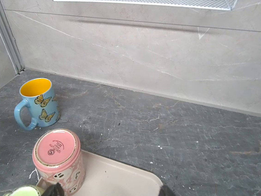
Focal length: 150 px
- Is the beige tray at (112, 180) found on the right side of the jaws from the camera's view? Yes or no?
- yes
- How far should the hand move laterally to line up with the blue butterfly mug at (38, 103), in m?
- left: 0.182 meters
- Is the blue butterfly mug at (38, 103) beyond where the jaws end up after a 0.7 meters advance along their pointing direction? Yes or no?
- no
